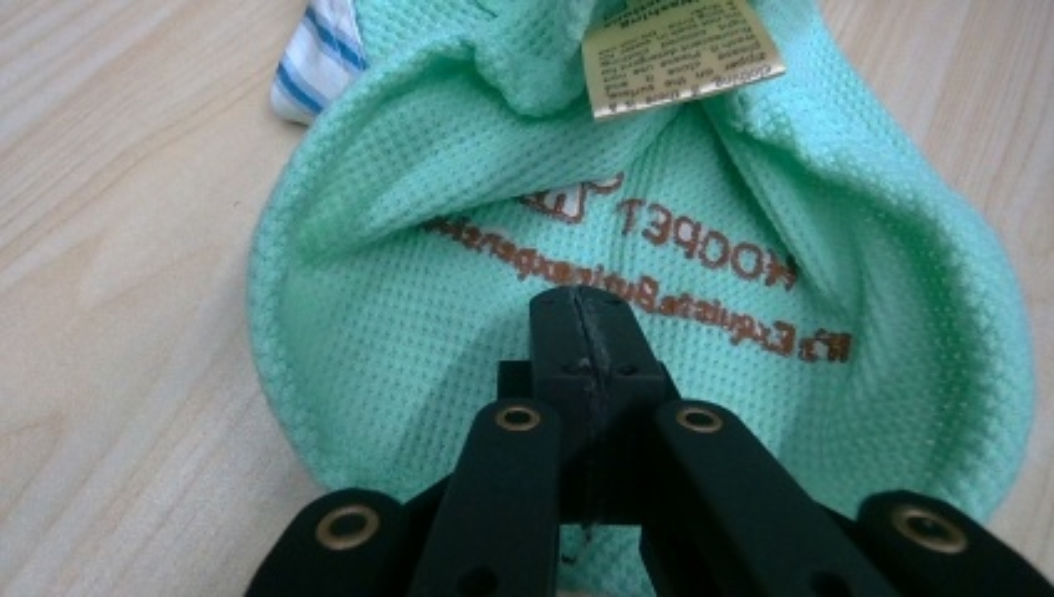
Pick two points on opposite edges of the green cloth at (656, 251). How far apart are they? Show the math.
Physical size: about 12.5 cm
Edge pixels: (255, 236), (1008, 265)
Size in the image = sqrt((1008 - 255)^2 + (265 - 236)^2) = 754 px
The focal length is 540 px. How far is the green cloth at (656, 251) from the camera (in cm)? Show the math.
Distance from the camera = focal length * physical size / size in the image = 540 * 12.5 / 754 = 9.0 cm
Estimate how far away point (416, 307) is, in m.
0.096
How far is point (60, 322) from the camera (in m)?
0.108
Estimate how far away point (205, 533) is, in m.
0.098
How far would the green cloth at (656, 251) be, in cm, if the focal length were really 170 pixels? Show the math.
Distance from the camera = focal length * physical size / size in the image = 170 * 12.5 / 754 = 2.8 cm
